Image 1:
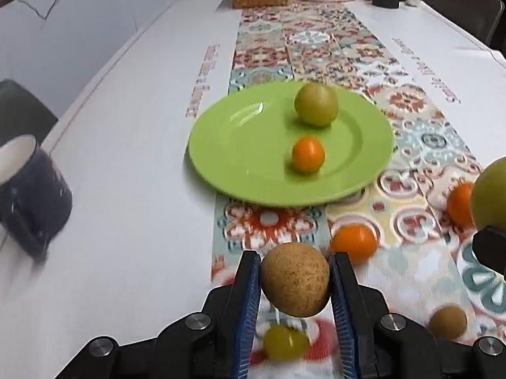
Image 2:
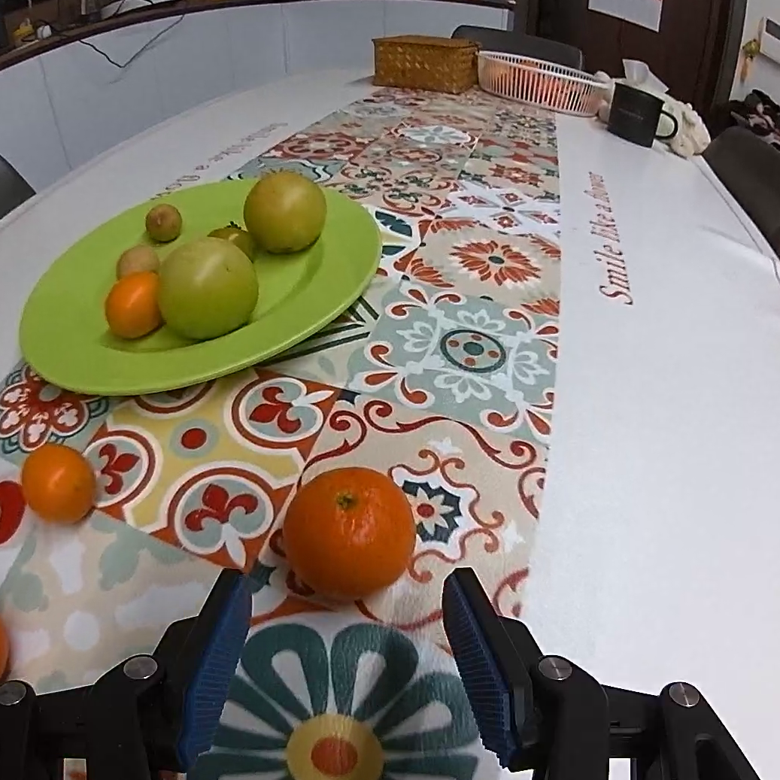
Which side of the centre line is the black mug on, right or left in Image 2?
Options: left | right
right
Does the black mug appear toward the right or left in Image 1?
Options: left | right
left
